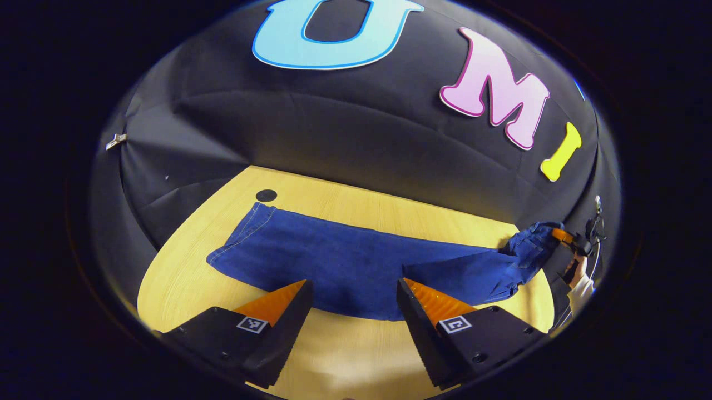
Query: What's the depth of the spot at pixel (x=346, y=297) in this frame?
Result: 0.244 m.
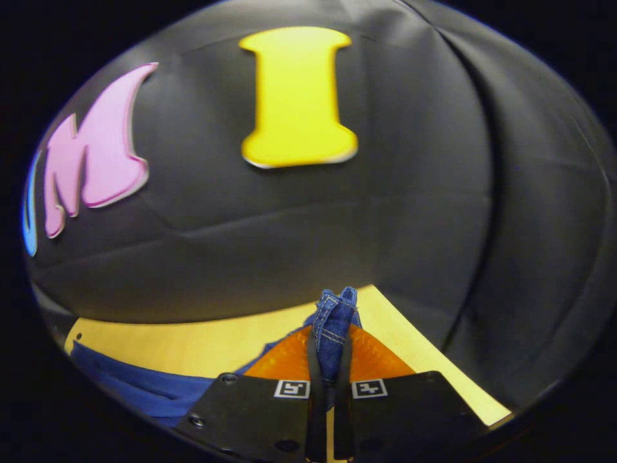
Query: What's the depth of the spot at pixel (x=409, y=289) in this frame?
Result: 0.508 m.
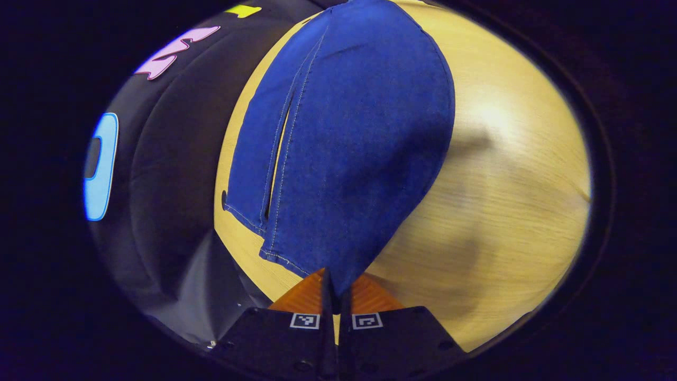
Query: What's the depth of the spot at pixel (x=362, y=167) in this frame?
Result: 0.130 m.
